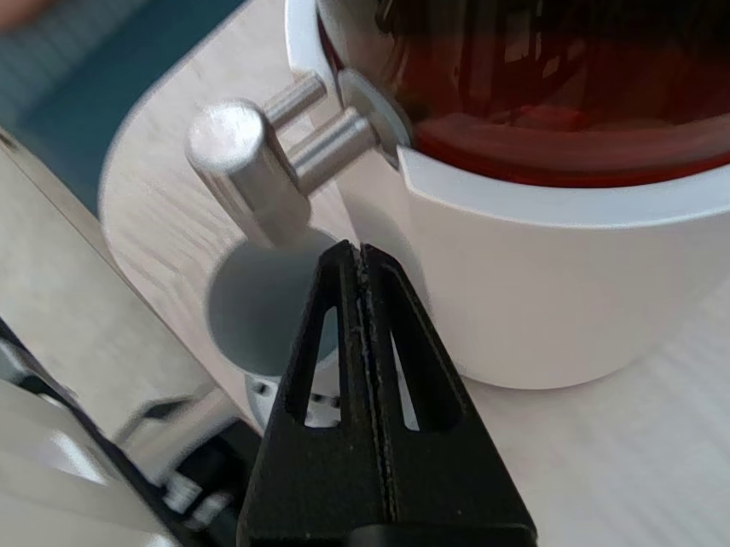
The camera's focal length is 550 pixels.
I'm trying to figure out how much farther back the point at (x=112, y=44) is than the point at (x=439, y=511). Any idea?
about 0.982 metres

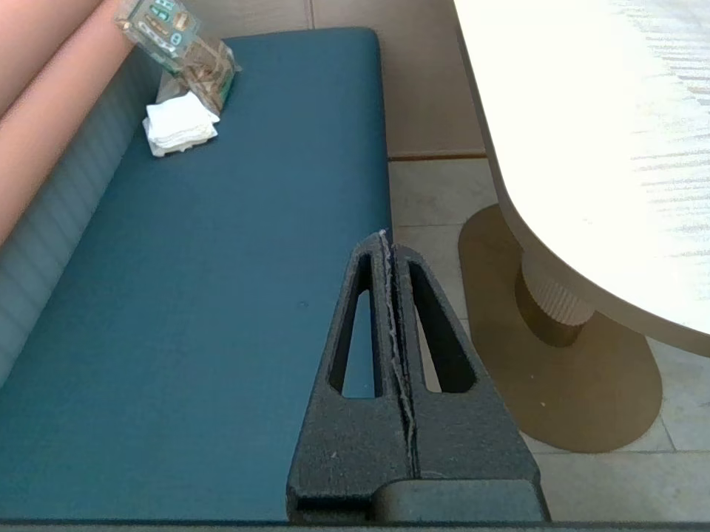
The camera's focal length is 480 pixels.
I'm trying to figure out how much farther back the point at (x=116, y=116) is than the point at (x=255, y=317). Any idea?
about 0.300 metres

